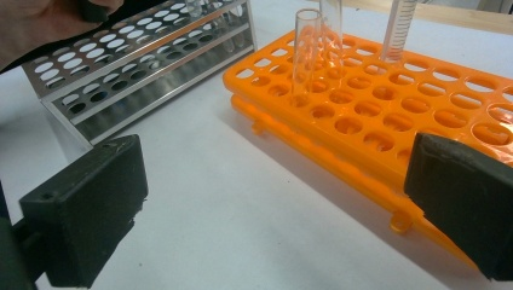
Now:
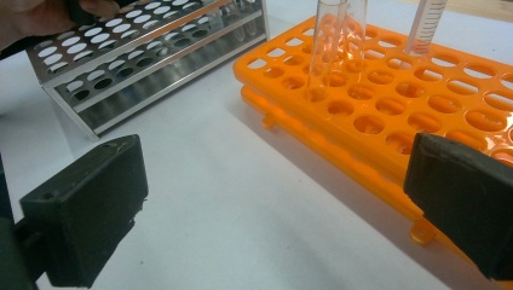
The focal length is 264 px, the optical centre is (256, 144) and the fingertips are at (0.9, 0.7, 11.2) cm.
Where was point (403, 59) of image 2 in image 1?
[379, 66]
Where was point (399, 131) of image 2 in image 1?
[376, 130]
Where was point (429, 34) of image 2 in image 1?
[401, 42]
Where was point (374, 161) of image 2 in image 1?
[355, 159]
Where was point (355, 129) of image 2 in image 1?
[336, 131]
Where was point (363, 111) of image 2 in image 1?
[343, 114]
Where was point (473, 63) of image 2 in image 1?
[441, 67]
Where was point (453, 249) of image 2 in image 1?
[435, 240]
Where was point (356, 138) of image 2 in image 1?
[338, 139]
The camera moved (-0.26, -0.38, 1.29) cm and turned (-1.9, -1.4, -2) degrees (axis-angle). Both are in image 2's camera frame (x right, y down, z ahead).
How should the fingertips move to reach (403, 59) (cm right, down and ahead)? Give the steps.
Match in image 1: (379, 66)
Lens distortion: small
Without the rotation = (379, 66) rotated by (1.9, 1.4, 2) degrees = (391, 60)
Disparity in x = 391 − 403 = -12 px
Pixels from centre = 391 − 256 = 135 px
Depth = (focal length × move right − pixels from centre × move ahead) ÷ disparity = (264 × (-0.26) − 135 × 1.29) ÷ (-12) = (-68.64 − 174.15) ÷ (-12) = -242.79 ÷ (-12) = 20.2 cm
Right of the camera ≈ 11.4 cm
Down from the camera ≈ -6.6 cm
Offset = (right, down, depth) − fingertips = (11.4, -6.6, 20.2) − (0.9, 0.7, 11.2) = (10.5, -7.3, 9.0) cm
Between the fingers? no
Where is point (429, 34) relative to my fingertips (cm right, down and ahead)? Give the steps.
Match in image 1: (401, 42)
Lens distortion: small
Without the rotation = (401, 42) rotated by (1.9, 1.4, 2) degrees = (415, 36)
Disparity in x = 415 − 429 = -14 px
Pixels from centre = 415 − 256 = 159 px
Depth = (focal length × move right − pixels from centre × move ahead) ÷ disparity = (264 × (-0.26) − 159 × 1.29) ÷ (-14) = (-68.64 − 205.11) ÷ (-14) = -273.75 ÷ (-14) = 19.6 cm
Right of the camera ≈ 13.0 cm
Down from the camera ≈ -8.3 cm
Offset = (right, down, depth) − fingertips = (13.0, -8.3, 19.6) − (0.9, 0.7, 11.2) = (12.1, -9.0, 8.4) cm
Between the fingers? no
